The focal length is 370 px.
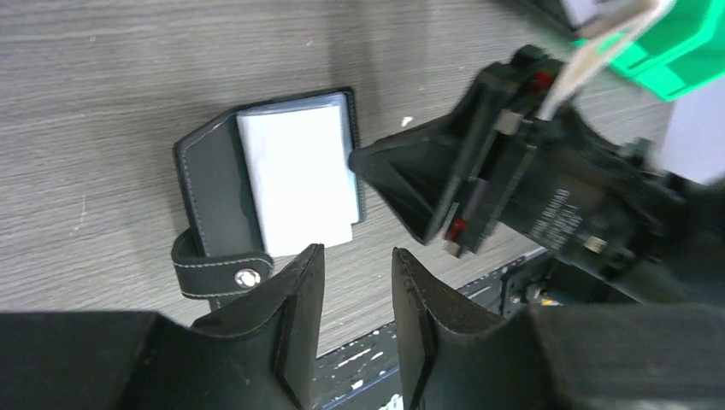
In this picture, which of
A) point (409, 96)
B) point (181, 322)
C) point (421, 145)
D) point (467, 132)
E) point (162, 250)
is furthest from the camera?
point (409, 96)

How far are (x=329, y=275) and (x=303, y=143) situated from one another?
0.120 m

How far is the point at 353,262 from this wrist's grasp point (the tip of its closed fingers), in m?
0.164

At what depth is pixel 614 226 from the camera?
15.3 cm

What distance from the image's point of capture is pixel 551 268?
0.478 metres

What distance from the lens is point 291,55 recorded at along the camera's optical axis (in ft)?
0.742

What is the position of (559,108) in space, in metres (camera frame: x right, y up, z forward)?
(0.080, 0.040, 0.148)

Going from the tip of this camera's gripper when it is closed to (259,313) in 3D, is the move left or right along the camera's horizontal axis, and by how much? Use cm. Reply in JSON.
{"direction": "left", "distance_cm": 2.0}

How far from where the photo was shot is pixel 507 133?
147 mm

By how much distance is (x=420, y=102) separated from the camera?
292 mm

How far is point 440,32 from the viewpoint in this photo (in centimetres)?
28.1

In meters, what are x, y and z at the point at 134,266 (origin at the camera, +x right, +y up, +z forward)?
(-0.135, -0.035, 0.217)

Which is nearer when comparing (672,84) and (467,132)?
(467,132)

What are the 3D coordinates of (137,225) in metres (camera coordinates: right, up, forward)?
(-0.130, -0.011, 0.211)

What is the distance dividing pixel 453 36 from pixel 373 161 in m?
0.138

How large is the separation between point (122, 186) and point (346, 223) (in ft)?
0.444

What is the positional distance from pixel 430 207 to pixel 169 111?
0.502 ft

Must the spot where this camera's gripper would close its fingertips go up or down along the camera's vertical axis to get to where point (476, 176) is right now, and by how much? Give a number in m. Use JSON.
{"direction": "up", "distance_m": 0.033}

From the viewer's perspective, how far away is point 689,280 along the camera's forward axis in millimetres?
137

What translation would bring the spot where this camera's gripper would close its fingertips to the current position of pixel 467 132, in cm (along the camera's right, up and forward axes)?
(5.2, 5.3, 2.3)

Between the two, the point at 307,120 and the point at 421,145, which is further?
the point at 307,120

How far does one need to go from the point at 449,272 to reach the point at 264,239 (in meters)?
0.216

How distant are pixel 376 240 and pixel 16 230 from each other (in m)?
0.228

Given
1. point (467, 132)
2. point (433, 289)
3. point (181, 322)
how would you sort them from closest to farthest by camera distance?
point (433, 289), point (467, 132), point (181, 322)

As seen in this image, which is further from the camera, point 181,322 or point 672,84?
point 672,84

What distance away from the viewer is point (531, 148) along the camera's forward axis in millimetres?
146

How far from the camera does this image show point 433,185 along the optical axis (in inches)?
8.12
